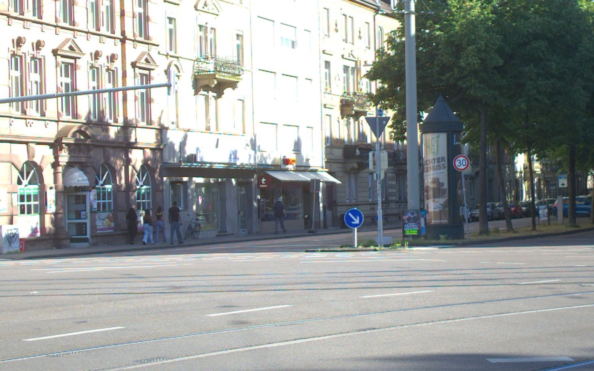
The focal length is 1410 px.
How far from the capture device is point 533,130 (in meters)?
65.6

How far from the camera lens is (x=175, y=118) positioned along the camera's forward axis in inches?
2589

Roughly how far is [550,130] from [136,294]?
4800 centimetres

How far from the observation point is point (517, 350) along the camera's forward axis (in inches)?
500

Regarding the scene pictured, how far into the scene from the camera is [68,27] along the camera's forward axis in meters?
57.0

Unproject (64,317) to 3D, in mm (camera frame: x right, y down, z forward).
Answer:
(-2857, 1609, 17288)

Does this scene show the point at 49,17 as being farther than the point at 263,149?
No

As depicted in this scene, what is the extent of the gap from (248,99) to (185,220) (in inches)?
540

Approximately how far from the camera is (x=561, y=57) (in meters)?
56.5

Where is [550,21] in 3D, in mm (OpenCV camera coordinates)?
(9904, -6368, 55415)

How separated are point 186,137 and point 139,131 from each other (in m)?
4.40

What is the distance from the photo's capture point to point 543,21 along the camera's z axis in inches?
2185

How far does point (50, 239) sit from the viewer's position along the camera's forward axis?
182 feet

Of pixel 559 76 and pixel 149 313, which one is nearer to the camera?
pixel 149 313

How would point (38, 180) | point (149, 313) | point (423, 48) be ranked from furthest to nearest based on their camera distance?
1. point (38, 180)
2. point (423, 48)
3. point (149, 313)

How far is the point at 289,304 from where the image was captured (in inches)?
724

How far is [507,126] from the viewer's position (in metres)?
63.6

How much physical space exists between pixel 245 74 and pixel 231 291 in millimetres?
49140

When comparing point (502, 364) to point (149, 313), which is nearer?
point (502, 364)

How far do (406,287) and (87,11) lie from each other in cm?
3958

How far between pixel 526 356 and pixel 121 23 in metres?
51.2

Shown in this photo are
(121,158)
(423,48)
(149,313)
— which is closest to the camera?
(149,313)

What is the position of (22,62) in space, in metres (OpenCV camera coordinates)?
(-10.45, -4.65, 53.69)
